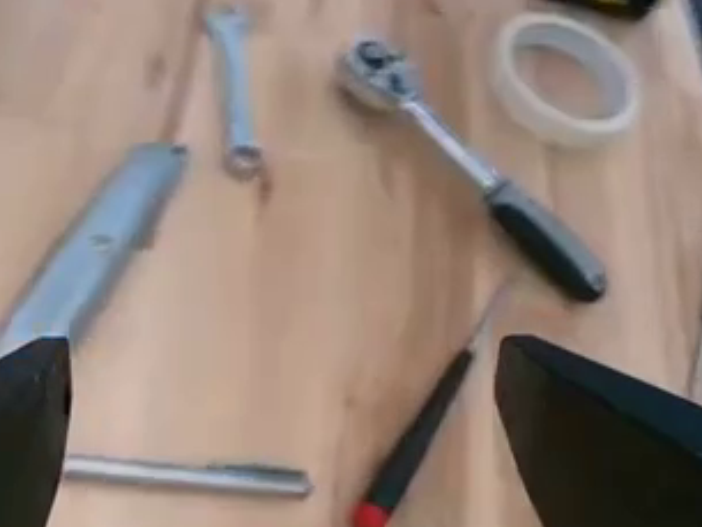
the spot at column 673, row 210 camera depth: 49.8 centimetres
shallower of the spot at column 447, row 392 and the spot at column 316, row 3: the spot at column 447, row 392
Distance (the spot at column 378, row 373, the spot at column 164, row 35): 22.8 centimetres
camera depth of the spot at column 378, row 373: 36.7 centimetres
the spot at column 70, row 19 camera depth: 40.2 centimetres
range the spot at column 70, row 19 to the spot at column 673, row 210: 38.3 centimetres
farther target (the spot at column 325, row 353, the spot at column 164, row 35): the spot at column 164, row 35
